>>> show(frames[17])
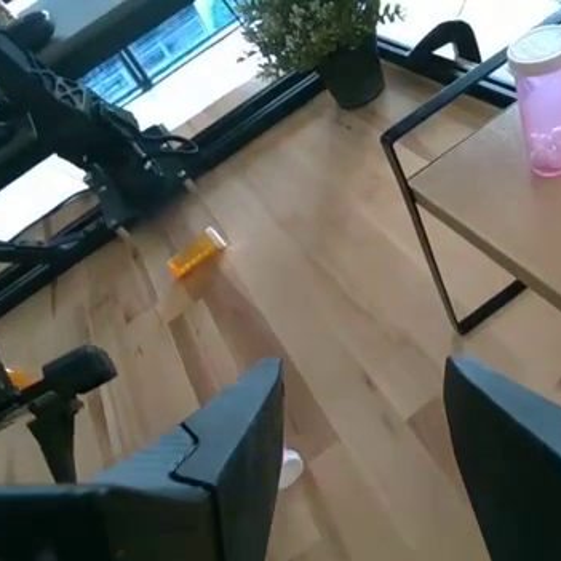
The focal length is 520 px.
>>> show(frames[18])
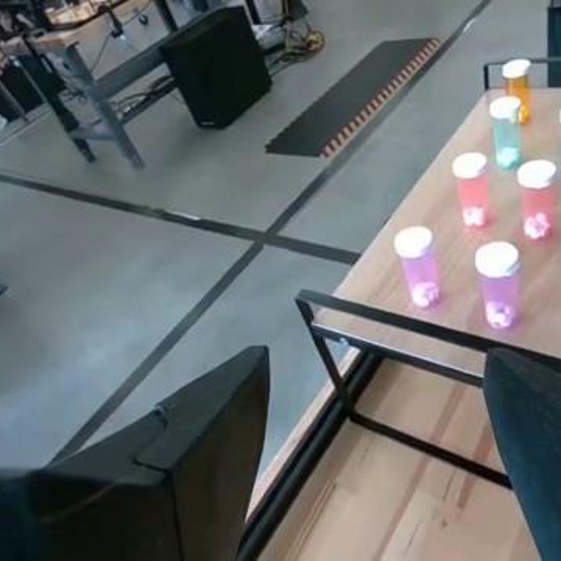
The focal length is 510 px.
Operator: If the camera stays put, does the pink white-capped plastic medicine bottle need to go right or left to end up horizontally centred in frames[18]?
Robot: left
